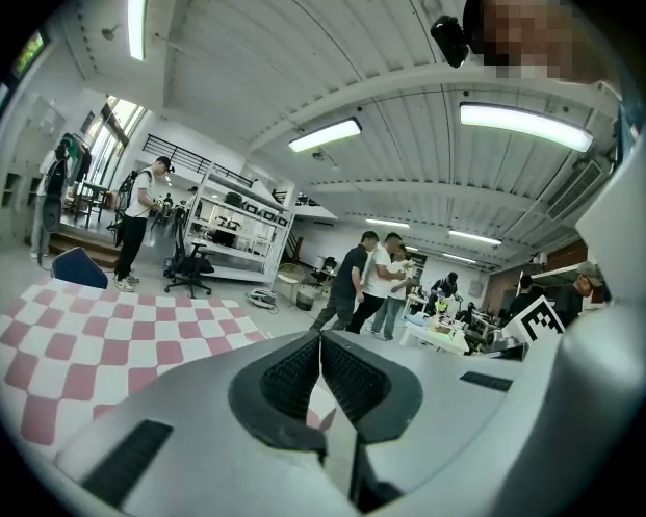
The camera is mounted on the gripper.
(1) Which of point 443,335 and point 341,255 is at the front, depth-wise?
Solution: point 443,335
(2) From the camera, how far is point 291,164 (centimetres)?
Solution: 331
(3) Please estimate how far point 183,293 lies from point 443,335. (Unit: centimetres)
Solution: 309
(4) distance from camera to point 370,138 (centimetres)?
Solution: 188
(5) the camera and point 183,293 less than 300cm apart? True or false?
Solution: True.
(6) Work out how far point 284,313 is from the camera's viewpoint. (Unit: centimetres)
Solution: 252
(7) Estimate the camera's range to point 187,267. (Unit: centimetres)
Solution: 166
